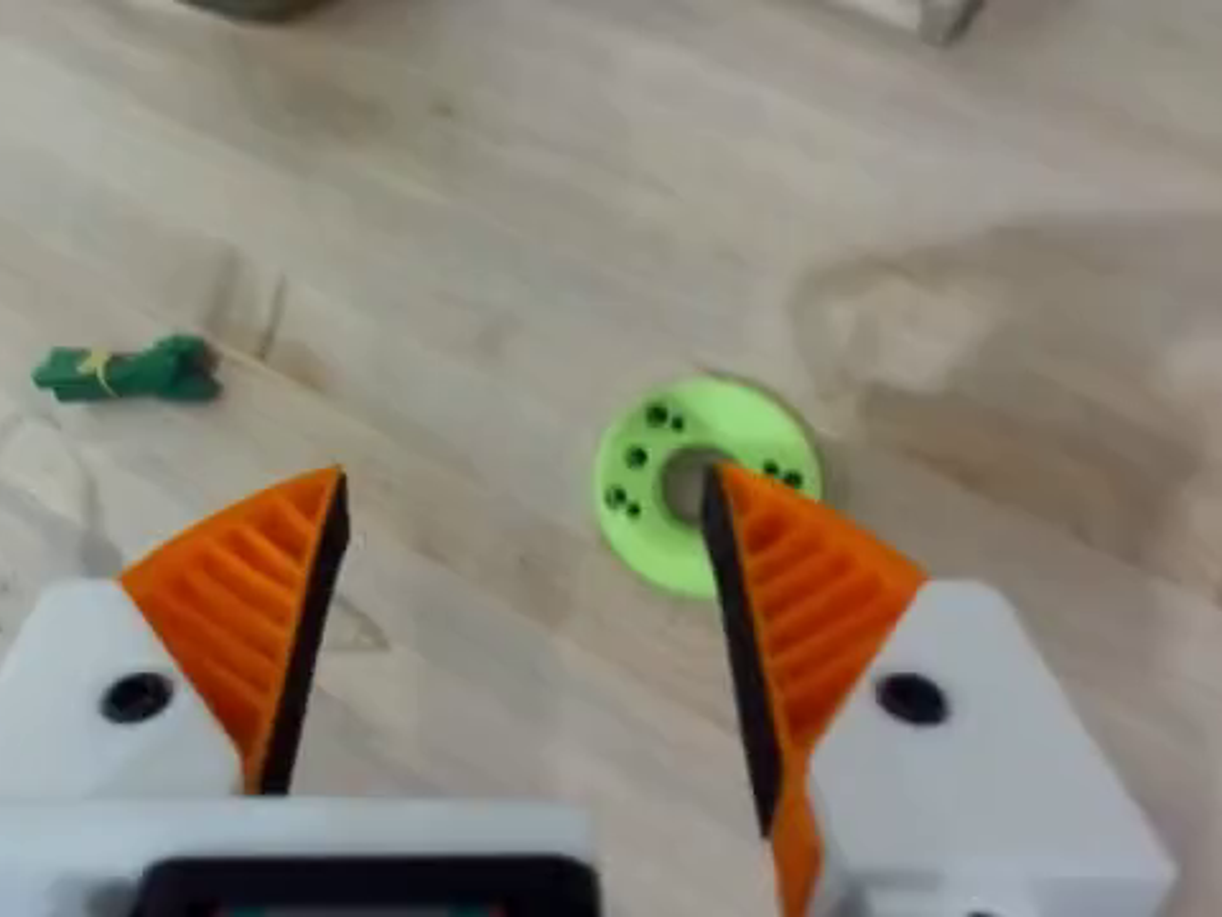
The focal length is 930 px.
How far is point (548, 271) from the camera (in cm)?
40.2
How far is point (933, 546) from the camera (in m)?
0.357
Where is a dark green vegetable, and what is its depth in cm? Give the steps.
Position in the image: (131, 375)
Edge pixels: (34, 368), (215, 368)
Apparent size = 215 - 34 = 181 px
True size: about 9.8 cm
Distance from the camera = focal length * true size / apparent size = 930 * 9.8 / 181 = 50.4 cm
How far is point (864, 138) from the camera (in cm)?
35.3
